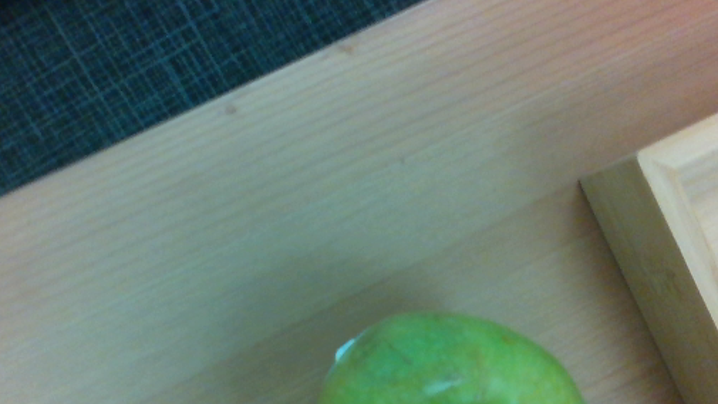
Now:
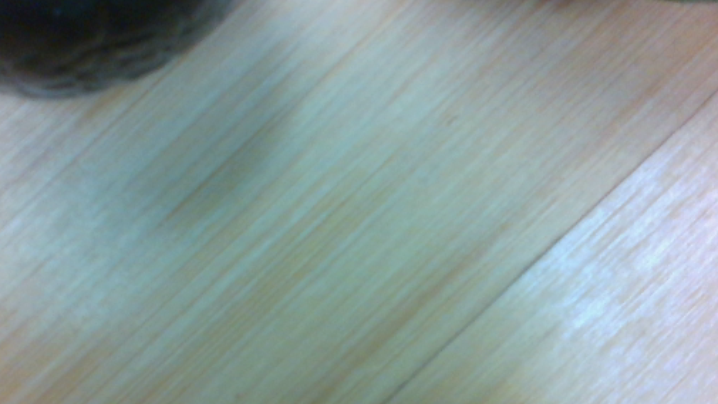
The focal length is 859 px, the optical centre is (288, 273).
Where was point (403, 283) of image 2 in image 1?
out of view
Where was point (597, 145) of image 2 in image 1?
out of view
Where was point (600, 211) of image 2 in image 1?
out of view
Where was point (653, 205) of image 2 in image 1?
out of view
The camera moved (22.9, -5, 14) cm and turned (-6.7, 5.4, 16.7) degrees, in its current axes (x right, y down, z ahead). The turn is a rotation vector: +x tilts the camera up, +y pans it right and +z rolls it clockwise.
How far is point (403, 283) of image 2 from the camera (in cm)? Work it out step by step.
Match in image 1: out of view, so can't triangulate
Depth ≈ 14.2 cm
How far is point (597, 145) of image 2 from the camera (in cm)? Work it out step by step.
Match in image 1: out of view, so can't triangulate
Depth ≈ 14.5 cm
